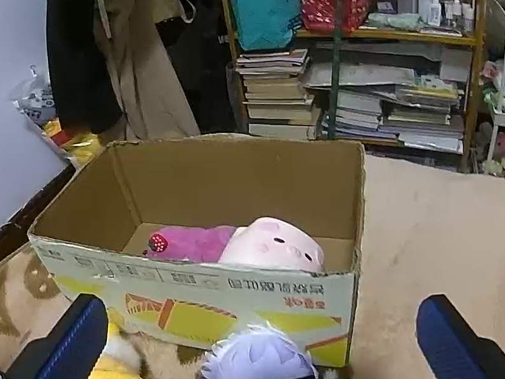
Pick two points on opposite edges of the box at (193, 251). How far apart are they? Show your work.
Actual size ≈ 18.0 cm
Edges: (186, 345), (203, 136)
Size in the image = √((203 − 186)² + (345 − 136)²) = 210 px
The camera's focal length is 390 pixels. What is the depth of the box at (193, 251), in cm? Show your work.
Distance from the camera = focal length × actual size / size in the image = 390 × 18.0 / 210 = 33.4 cm
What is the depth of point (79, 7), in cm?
85.7
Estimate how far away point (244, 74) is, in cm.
107.6
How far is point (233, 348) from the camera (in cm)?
23.5
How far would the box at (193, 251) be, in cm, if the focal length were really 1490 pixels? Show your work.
Distance from the camera = focal length × actual size / size in the image = 1490 × 18.0 / 210 = 127.7 cm
